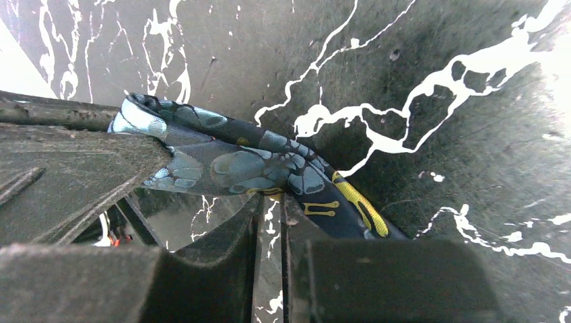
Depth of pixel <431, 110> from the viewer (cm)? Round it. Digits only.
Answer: 11
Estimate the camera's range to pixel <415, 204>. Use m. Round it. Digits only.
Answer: 0.12
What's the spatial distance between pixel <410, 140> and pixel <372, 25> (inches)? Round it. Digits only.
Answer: 2
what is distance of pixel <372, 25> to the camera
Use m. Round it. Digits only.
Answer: 0.11
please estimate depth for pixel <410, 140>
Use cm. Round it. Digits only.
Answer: 11
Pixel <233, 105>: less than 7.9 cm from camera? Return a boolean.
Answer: False
